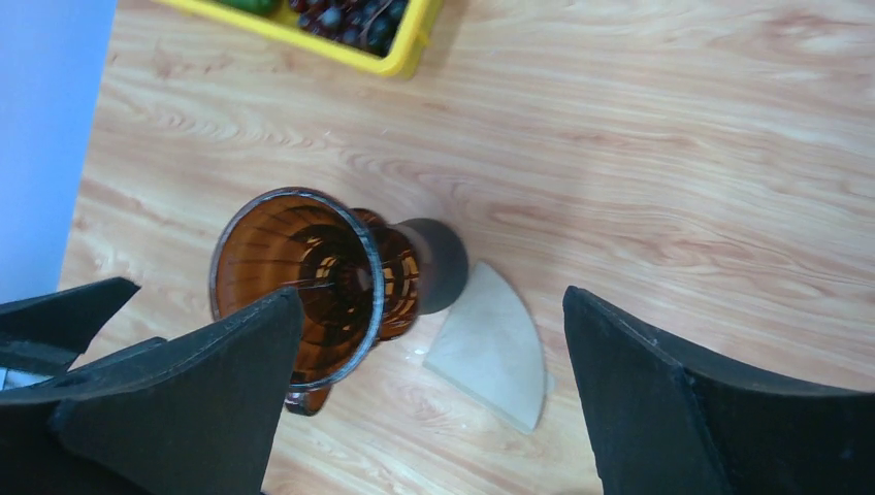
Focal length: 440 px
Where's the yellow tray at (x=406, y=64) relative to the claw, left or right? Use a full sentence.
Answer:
For alignment with the yellow tray at (x=406, y=64), the direction of travel is left.
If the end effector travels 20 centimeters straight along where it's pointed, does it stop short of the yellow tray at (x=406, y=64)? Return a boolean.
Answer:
true
